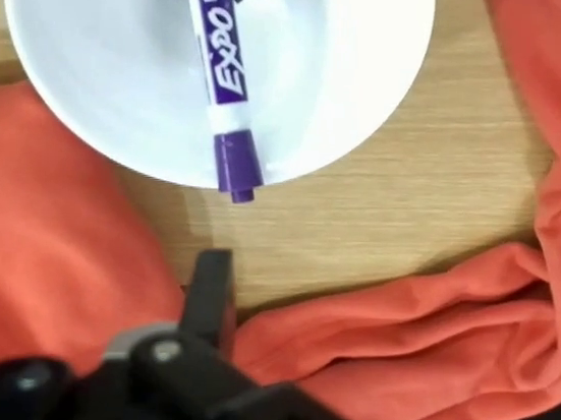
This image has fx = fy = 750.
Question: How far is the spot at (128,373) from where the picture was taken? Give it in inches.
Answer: Around 4.5 inches.

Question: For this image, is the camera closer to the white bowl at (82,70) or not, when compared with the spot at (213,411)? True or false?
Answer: False.

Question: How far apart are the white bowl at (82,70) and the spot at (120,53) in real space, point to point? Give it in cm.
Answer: Around 2.3 centimeters.

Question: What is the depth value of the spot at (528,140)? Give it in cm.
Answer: Around 38.5 centimeters.

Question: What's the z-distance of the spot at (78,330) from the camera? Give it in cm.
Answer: Around 36.8 centimeters.

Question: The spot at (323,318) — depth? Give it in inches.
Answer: Around 17.5 inches.

